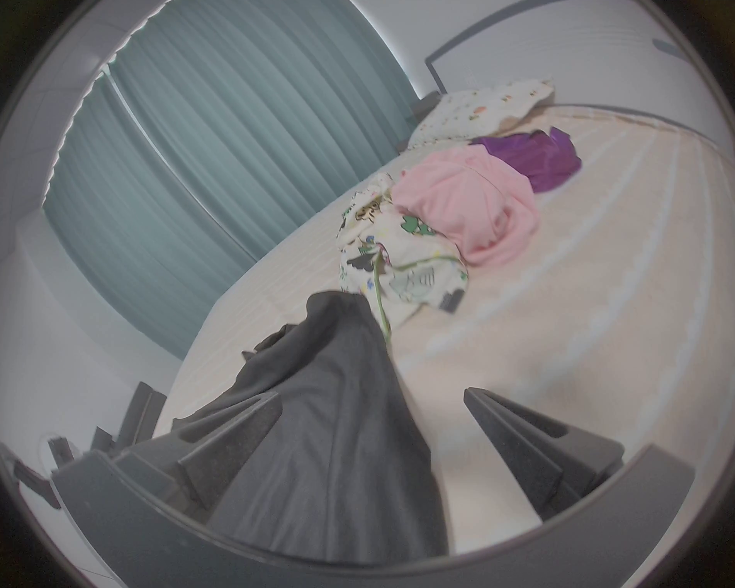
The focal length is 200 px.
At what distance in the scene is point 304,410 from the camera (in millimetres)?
191

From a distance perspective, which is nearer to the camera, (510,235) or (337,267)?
(510,235)

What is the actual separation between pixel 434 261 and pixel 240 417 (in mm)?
192

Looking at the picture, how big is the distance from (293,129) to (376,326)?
1469mm

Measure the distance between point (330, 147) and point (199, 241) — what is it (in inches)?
47.11

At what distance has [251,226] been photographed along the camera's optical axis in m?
1.30

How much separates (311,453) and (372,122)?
5.455 feet

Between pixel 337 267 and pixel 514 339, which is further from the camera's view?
pixel 337 267

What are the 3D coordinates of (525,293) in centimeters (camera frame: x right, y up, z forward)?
(14.2, 0.0, 15.2)

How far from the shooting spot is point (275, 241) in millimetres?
1413

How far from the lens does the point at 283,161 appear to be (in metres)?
1.13

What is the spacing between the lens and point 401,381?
167mm

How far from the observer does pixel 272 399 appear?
81 mm

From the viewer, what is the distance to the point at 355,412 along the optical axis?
157 millimetres

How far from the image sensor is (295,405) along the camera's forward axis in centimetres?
20.3

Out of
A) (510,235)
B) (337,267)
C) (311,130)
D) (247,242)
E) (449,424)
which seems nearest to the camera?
(449,424)

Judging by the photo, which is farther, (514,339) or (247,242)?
(247,242)

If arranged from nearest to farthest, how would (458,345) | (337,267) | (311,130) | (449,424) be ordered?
(449,424) → (458,345) → (337,267) → (311,130)

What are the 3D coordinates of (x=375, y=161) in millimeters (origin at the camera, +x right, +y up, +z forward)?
(59, 958, 1286)

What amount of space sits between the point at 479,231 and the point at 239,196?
1.54 m

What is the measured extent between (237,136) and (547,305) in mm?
1655

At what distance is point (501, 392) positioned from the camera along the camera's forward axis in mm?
116

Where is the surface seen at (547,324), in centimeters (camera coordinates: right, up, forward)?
(14.2, -2.4, 12.4)
